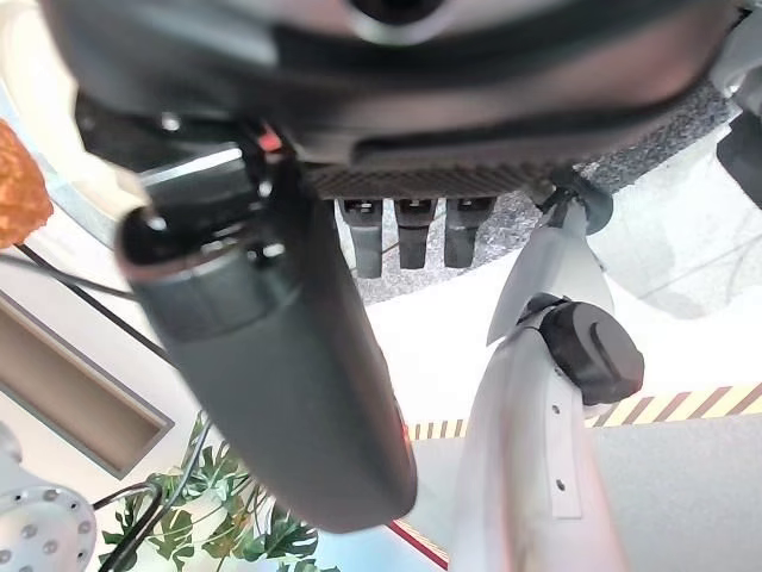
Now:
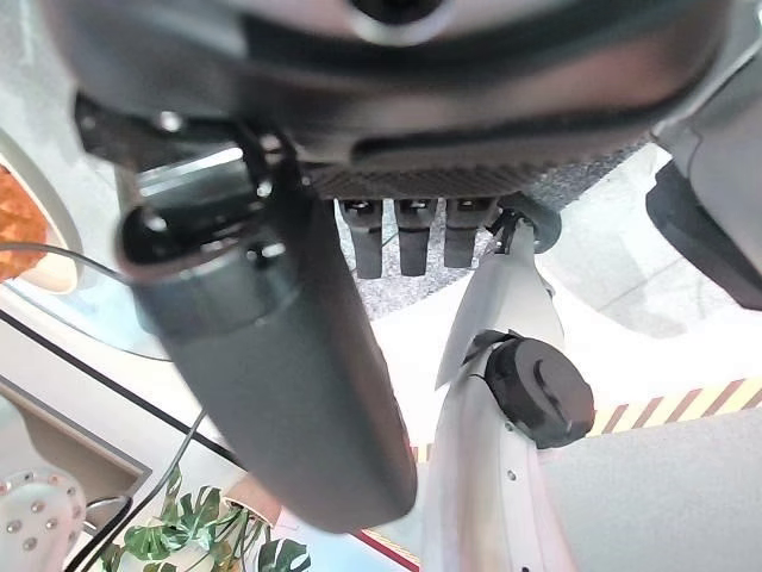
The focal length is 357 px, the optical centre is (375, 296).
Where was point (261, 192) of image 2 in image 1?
on the gripper
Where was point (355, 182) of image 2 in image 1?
on the gripper
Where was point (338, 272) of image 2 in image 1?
on the gripper
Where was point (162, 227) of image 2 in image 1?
on the gripper
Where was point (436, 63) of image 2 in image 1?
on the gripper
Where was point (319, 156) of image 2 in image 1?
on the gripper
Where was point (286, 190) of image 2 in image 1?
on the gripper
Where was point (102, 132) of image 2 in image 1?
on the gripper
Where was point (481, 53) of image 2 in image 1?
on the gripper
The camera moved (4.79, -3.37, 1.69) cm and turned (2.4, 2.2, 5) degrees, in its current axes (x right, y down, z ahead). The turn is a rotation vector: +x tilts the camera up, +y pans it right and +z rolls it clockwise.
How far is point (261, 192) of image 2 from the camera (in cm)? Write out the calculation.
Same point in image 1: it moves with the camera, so can't triangulate
Depth ≈ 5.6 cm
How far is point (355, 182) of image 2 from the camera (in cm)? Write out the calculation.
Same point in image 1: it moves with the camera, so can't triangulate
Depth ≈ 7.0 cm
